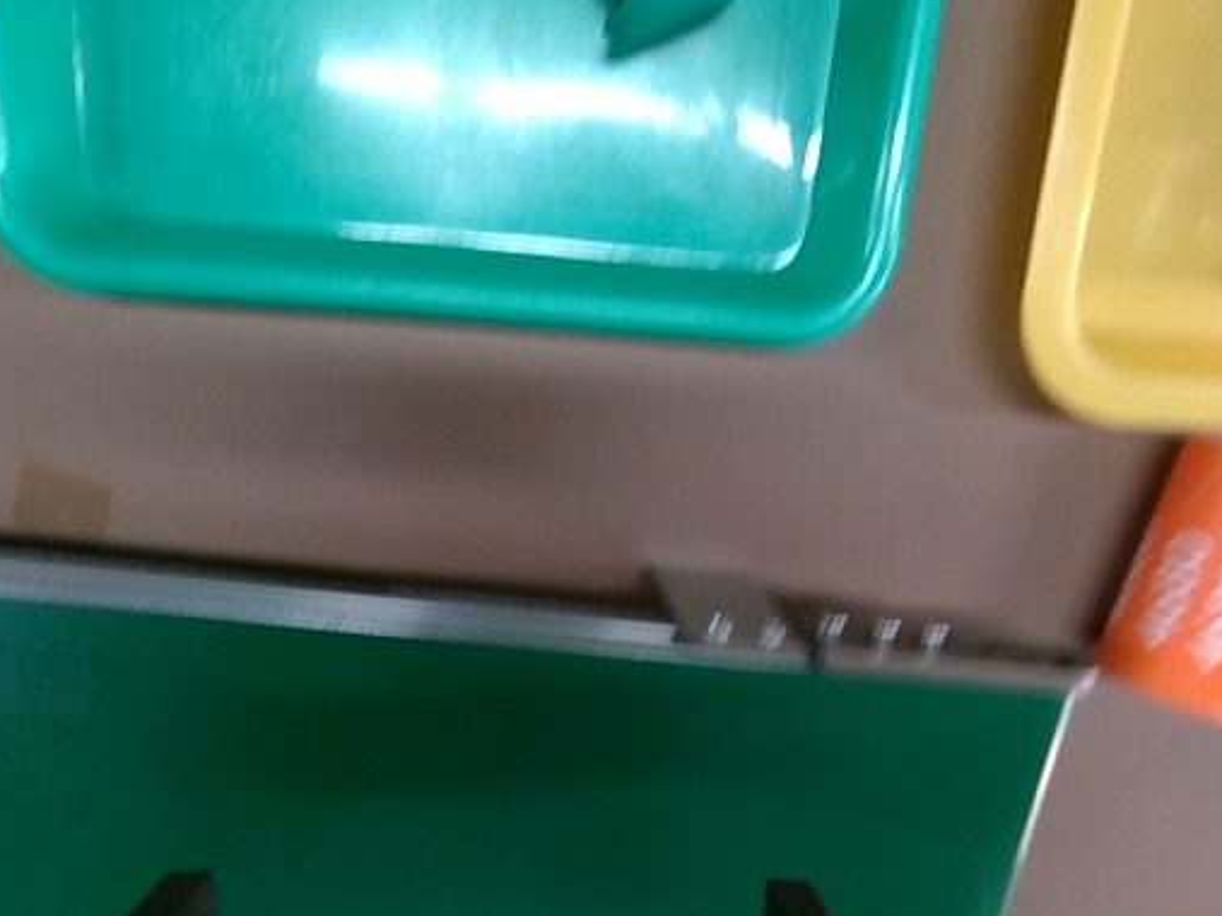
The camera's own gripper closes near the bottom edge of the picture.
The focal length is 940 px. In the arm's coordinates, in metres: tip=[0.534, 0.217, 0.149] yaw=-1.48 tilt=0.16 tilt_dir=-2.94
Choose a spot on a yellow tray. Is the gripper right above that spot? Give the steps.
Yellow tray: pixel (1150, 329)
Spot straight below the gripper: (509, 704)
Error right in the image ≈ 0.199 m
Error up in the image ≈ 0.091 m
Image right, in the arm's axes = (cos(yaw), sin(yaw)) = (cos(-1.48), sin(-1.48)) = (0.091, -0.996)
Image up, in the arm's axes = (-sin(yaw), cos(yaw)) = (0.996, 0.091)
Move = error right * image right + error up * image up = 0.199 * (0.091, -0.996) + 0.091 * (0.996, 0.091) = (0.109, -0.190) m
Target = tip + move = (0.534, 0.217) + (0.109, -0.190) = (0.643, 0.027) m
Distance to move = sqrt(0.109^2 + (-0.190)^2) = 0.219 m
Lined up (within 0.02 m)? 0.219 >= 0.02, so no
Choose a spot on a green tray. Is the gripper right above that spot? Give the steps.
Green tray: pixel (391, 148)
Spot straight below the gripper: (509, 704)
Error right in the image ≈ -0.033 m
Error up in the image ≈ 0.144 m
Image right, in the arm's axes = (cos(yaw), sin(yaw)) = (cos(-1.48), sin(-1.48)) = (0.091, -0.996)
Image up, in the arm's axes = (-sin(yaw), cos(yaw)) = (0.996, 0.091)
Move = error right * image right + error up * image up = -0.033 * (0.091, -0.996) + 0.144 * (0.996, 0.091) = (0.140, 0.046) m
Target = tip + move = (0.534, 0.217) + (0.140, 0.046) = (0.674, 0.263) m
Distance to move = sqrt(0.140^2 + 0.046^2) = 0.147 m
Lined up (within 0.02 m)? 0.147 >= 0.02, so no
